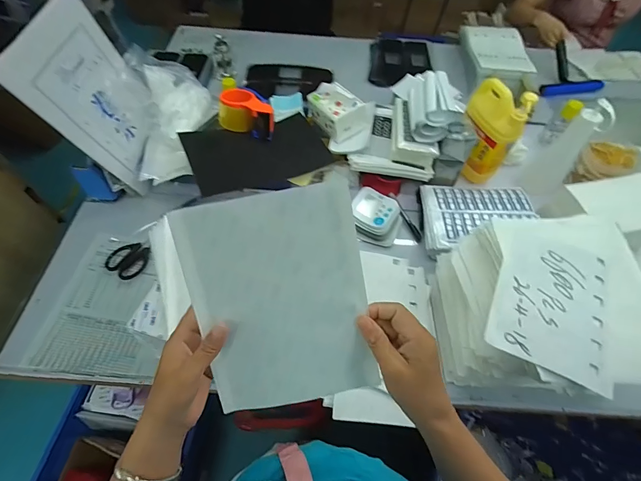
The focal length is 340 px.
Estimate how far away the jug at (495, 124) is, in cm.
82.2
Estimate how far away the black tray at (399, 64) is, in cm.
117.6
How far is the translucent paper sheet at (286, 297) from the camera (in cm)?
34.5
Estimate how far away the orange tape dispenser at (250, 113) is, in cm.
81.5
